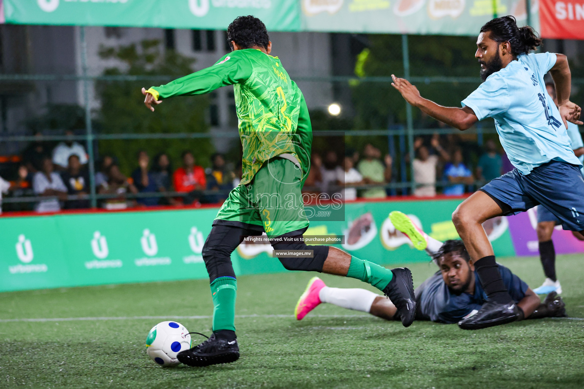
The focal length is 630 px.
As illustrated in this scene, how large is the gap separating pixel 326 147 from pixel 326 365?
547 inches

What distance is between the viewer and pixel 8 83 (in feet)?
74.6

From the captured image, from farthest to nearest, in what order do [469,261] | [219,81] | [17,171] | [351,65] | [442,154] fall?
[351,65] → [442,154] → [17,171] → [469,261] → [219,81]

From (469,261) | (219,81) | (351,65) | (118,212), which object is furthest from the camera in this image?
(351,65)

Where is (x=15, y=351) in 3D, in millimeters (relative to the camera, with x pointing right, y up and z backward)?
(-2048, -1166, -4656)

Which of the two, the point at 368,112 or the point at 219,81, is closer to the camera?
the point at 219,81

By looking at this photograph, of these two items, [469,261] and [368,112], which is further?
[368,112]

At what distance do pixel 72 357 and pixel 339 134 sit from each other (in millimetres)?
14203

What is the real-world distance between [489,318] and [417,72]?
62.3 ft

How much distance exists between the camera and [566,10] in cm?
1179

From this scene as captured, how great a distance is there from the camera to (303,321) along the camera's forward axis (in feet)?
18.8

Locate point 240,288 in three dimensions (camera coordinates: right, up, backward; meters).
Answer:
(-0.70, -1.27, -8.46)

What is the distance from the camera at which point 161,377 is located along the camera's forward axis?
3705mm

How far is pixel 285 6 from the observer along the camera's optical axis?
10.6 meters

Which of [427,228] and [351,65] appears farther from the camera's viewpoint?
[351,65]

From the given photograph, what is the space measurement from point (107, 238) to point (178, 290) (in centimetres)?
169

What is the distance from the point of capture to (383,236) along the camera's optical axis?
10.7m

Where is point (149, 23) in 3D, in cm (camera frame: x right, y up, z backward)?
(-227, 272, -998)

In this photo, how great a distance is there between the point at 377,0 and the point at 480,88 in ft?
25.3

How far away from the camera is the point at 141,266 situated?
960cm

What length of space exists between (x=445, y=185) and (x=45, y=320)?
871 cm

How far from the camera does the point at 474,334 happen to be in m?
4.64

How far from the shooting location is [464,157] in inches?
611
